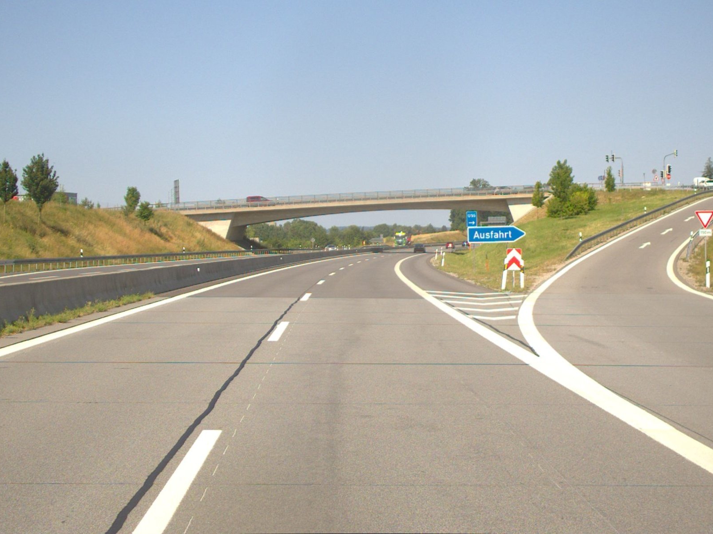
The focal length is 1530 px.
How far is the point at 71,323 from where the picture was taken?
2813cm

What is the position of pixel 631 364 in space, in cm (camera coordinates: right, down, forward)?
(350, 123, 1939)

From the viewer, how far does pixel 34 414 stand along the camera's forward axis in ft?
44.0

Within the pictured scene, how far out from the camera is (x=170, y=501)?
9016mm

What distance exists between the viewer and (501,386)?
1643 centimetres

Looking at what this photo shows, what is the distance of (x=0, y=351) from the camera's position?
2068 centimetres

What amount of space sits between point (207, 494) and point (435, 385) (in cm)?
745

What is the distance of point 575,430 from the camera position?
12.6 metres

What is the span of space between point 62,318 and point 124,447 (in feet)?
57.4

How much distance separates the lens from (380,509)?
871 centimetres

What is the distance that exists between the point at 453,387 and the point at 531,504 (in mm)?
7226

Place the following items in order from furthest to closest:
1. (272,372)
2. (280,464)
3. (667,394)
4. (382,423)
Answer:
(272,372) > (667,394) > (382,423) > (280,464)

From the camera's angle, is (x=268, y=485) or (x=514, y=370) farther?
(x=514, y=370)

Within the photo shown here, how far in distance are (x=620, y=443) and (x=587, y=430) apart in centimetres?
88

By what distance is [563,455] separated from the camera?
11.1 m

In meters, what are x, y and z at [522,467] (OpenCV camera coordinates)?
(1.14, 1.37, 10.48)

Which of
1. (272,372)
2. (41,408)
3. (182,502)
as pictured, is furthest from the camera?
(272,372)

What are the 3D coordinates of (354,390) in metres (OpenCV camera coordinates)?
(-0.02, 1.28, 15.93)

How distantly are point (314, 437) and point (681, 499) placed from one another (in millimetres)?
3533

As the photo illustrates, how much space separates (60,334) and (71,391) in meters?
9.64

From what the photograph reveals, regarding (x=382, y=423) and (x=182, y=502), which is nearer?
(x=182, y=502)

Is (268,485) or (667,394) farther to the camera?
(667,394)

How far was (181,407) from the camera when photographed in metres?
14.2
